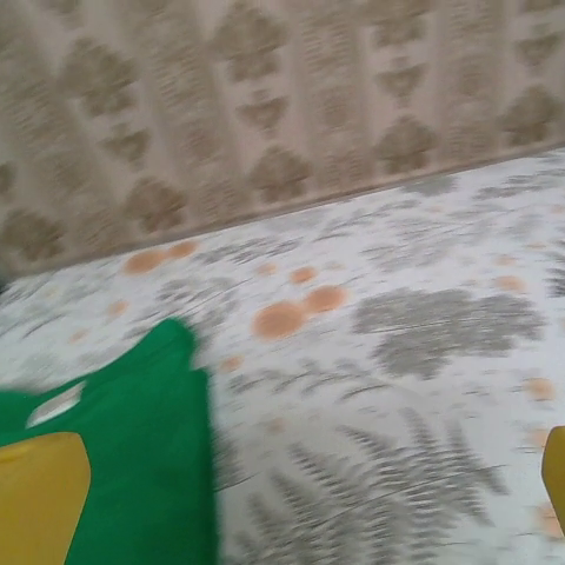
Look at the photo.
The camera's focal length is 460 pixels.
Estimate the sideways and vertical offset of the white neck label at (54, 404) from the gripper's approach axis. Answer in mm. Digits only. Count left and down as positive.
(164, 126)
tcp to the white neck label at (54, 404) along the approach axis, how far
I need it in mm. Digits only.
160
